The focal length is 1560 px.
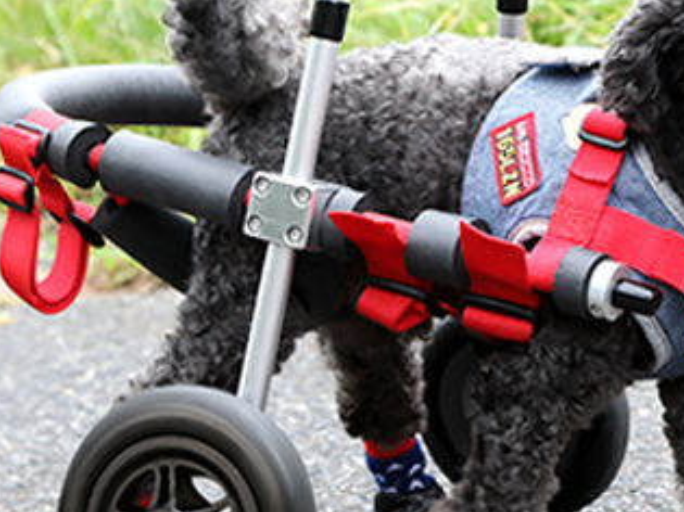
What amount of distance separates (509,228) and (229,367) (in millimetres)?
559

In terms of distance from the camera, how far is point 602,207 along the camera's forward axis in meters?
2.39

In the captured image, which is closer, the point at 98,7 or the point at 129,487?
the point at 129,487

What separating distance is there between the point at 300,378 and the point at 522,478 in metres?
1.93

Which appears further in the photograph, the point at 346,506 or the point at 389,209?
the point at 346,506

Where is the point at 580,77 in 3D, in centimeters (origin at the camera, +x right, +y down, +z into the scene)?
(39, -29, 254)

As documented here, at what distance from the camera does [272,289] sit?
2.52 m

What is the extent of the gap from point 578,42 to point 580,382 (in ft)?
8.69

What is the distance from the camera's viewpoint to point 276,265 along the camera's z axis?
2.51 metres

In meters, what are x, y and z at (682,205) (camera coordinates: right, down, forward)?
(0.53, -0.08, 2.39)

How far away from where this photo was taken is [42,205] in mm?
2845

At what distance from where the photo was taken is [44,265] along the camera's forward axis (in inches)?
222

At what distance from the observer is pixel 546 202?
2.44 m

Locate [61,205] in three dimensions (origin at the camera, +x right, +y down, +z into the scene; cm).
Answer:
(-49, -9, 282)

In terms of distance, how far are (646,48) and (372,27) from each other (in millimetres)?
3121

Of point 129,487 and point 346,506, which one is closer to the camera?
point 129,487

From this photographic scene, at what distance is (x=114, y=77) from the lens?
305cm

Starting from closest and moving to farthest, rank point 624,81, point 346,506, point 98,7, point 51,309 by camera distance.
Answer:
point 624,81
point 51,309
point 346,506
point 98,7

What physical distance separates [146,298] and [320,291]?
278cm

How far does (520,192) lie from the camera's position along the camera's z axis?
96.4 inches

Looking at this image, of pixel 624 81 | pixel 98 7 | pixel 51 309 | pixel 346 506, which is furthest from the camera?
pixel 98 7

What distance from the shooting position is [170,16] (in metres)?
2.60

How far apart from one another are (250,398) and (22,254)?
0.54 m
